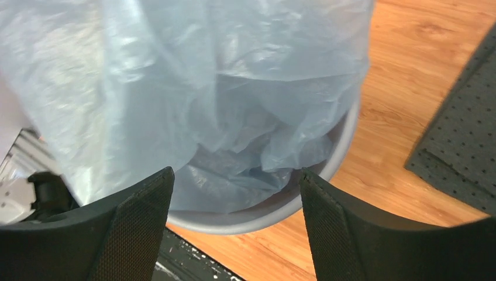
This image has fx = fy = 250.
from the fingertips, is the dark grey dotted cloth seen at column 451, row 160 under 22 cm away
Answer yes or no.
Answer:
no
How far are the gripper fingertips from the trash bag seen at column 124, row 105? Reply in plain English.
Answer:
I estimate 7.8 cm.
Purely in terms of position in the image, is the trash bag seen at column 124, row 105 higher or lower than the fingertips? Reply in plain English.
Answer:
The trash bag seen at column 124, row 105 is higher in the image.
